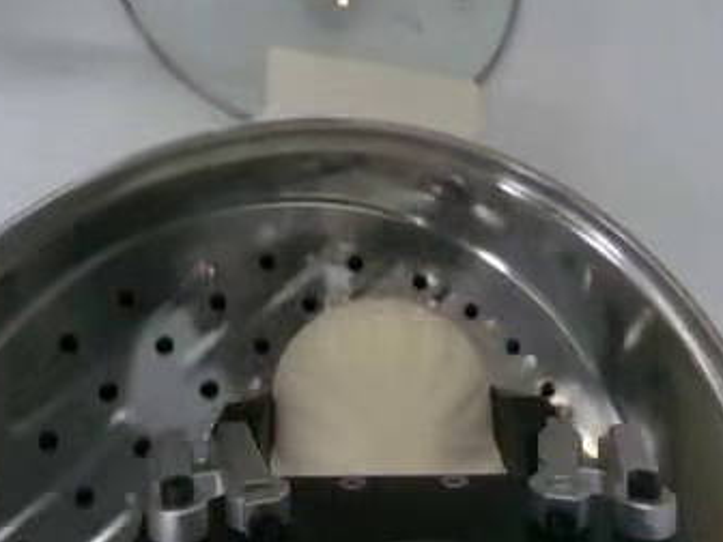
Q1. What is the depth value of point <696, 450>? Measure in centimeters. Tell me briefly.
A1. The z-distance from the camera to point <696, 450> is 24.7 cm.

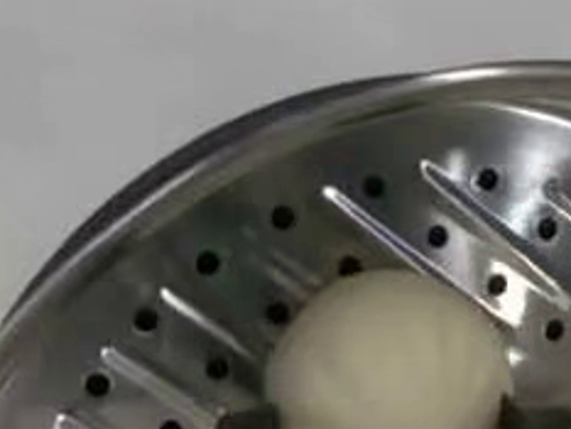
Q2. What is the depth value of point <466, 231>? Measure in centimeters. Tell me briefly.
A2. The z-distance from the camera to point <466, 231> is 24.1 cm.

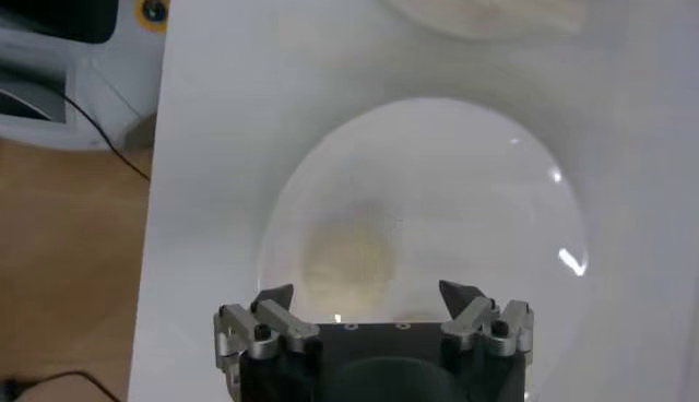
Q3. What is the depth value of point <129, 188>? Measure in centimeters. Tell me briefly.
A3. The z-distance from the camera to point <129, 188> is 99.0 cm.

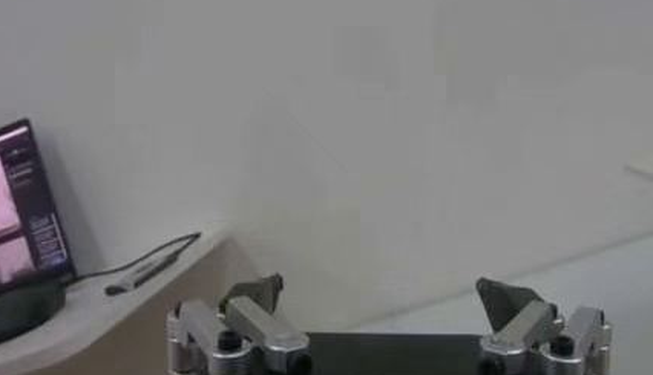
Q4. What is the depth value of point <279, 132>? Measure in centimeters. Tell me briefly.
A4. The z-distance from the camera to point <279, 132> is 72.2 cm.

